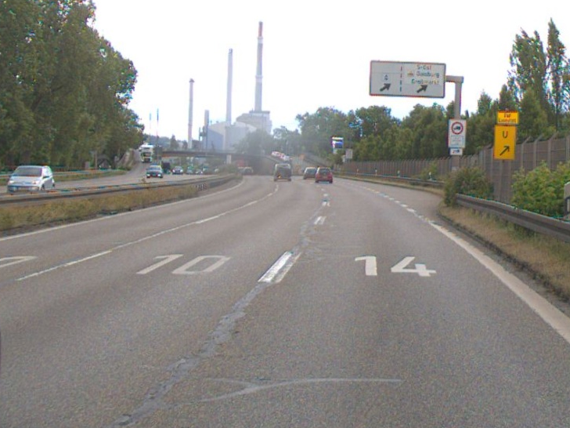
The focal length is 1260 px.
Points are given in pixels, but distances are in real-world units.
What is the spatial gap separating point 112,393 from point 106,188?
39.5 meters

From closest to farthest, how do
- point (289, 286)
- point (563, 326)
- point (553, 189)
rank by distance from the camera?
point (563, 326), point (289, 286), point (553, 189)

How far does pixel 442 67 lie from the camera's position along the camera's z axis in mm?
74244

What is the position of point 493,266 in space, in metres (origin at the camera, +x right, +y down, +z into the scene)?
(3.25, 0.79, 19.55)

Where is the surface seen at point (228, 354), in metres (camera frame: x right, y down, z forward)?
(-0.46, 1.10, 10.62)

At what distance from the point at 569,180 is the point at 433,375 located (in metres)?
14.3

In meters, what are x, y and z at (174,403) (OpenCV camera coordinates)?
(-0.70, 1.17, 8.42)

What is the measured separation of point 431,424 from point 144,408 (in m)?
1.90

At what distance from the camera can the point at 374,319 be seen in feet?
42.4

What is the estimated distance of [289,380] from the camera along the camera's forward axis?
919 centimetres

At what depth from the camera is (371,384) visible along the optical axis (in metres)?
9.07

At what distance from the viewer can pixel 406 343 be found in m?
11.1

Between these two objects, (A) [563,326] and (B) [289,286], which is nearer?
(A) [563,326]

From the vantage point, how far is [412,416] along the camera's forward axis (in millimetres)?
7806

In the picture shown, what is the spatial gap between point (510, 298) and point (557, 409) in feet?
22.4

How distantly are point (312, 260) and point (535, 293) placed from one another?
5.92 meters

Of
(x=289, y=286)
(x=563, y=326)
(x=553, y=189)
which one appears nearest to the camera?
(x=563, y=326)

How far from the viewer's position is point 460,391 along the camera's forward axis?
28.8ft

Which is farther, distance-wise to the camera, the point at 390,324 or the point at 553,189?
the point at 553,189

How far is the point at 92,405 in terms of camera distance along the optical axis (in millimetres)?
8354

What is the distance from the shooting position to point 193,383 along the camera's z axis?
915 centimetres

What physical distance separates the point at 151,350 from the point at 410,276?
23.9 feet
